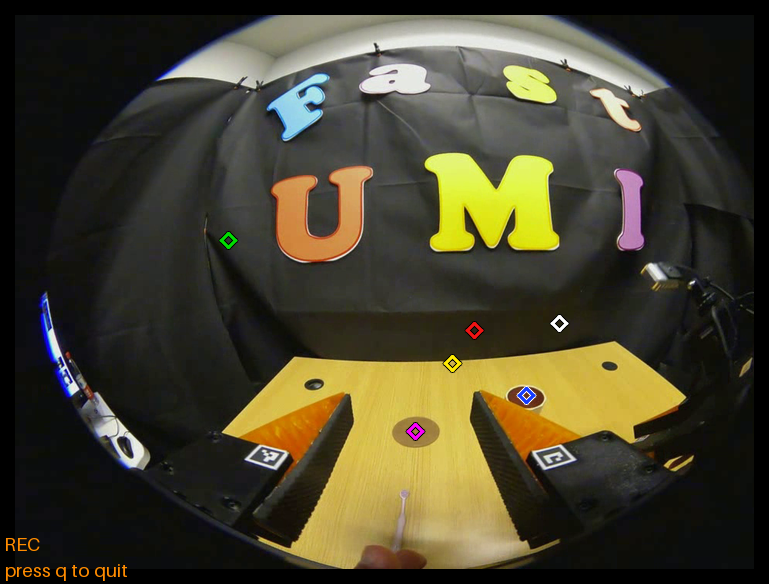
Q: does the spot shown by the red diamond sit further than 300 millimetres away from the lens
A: yes
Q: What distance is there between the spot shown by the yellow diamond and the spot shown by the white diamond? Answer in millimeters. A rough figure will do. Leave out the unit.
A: 300
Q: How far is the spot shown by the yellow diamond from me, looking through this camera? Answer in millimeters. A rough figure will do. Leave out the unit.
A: 536
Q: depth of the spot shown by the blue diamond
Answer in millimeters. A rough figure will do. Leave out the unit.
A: 298
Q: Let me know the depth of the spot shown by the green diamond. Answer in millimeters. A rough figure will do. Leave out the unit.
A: 553
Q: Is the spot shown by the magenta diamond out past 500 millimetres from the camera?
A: no
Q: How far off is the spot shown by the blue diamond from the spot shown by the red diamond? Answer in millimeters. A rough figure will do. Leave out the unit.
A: 245
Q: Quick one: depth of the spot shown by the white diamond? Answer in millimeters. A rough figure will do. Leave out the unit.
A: 494
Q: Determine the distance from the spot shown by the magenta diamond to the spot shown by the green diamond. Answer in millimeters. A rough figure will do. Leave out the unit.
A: 664
